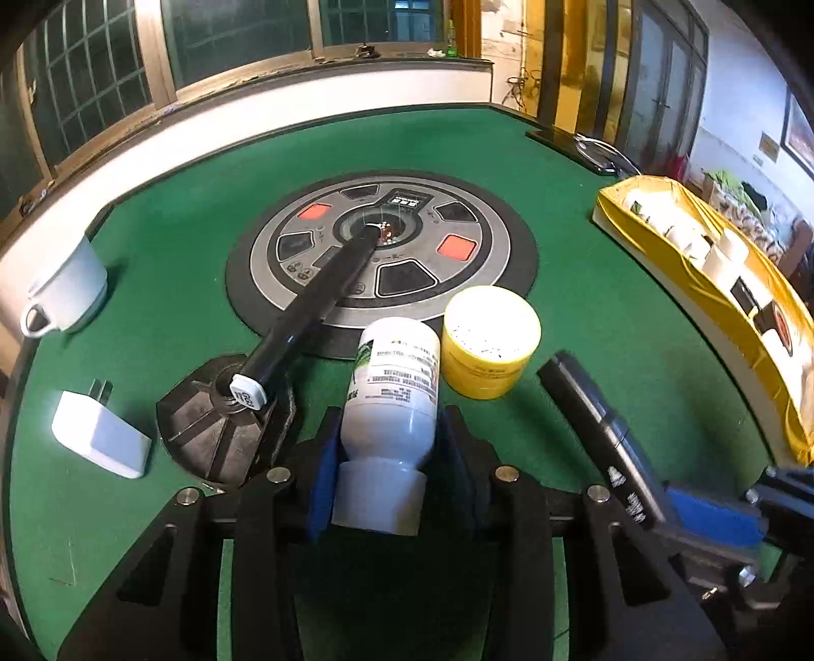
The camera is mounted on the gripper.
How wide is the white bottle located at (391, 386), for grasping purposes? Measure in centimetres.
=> About 3.1 centimetres.
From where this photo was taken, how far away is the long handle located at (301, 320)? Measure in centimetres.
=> 12.3 centimetres.
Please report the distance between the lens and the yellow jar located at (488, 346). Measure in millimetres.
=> Maybe 111 millimetres.
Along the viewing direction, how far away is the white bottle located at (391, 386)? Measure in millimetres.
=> Depth: 101 millimetres.
